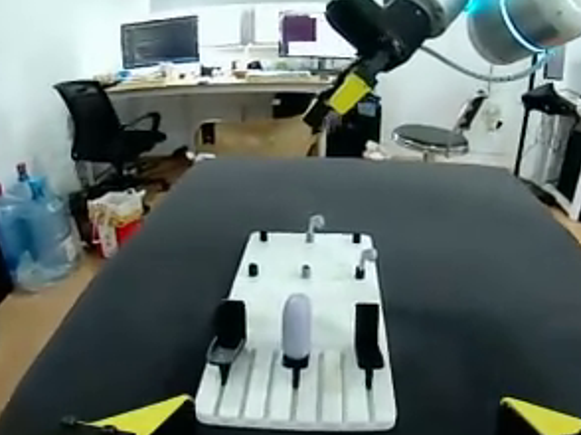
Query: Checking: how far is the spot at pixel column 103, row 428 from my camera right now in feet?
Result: 0.3 feet
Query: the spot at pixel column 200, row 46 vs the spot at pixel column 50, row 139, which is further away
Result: the spot at pixel column 200, row 46
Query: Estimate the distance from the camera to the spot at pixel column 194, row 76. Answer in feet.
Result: 8.2 feet
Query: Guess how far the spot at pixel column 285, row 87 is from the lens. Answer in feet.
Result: 7.6 feet
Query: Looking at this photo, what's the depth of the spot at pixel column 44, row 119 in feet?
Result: 7.3 feet
